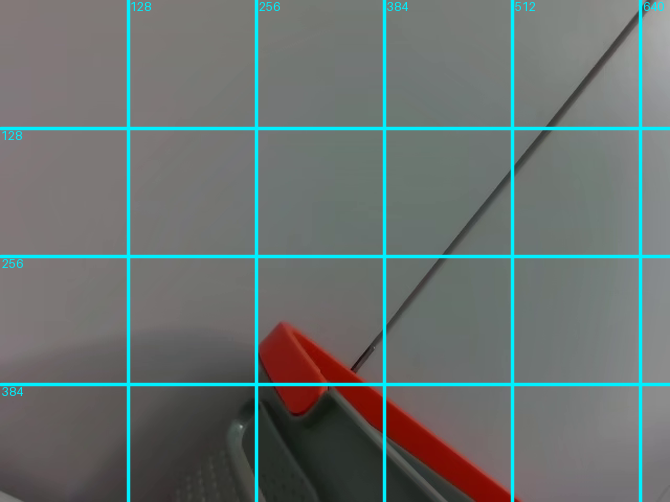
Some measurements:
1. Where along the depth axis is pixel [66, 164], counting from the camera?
roughly 39.5 centimetres
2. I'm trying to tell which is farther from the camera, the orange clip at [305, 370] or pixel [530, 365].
pixel [530, 365]
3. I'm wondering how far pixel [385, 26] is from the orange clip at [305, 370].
roughly 26.0 centimetres
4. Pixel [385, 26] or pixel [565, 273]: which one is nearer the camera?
pixel [385, 26]
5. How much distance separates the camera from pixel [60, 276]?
roughly 40.7 centimetres
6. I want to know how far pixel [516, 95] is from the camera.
roughly 50.2 centimetres
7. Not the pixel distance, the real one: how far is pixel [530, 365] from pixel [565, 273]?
roughly 8.6 centimetres
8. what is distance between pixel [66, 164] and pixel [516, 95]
roughly 33.3 centimetres
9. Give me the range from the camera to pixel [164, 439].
roughly 45.3 centimetres
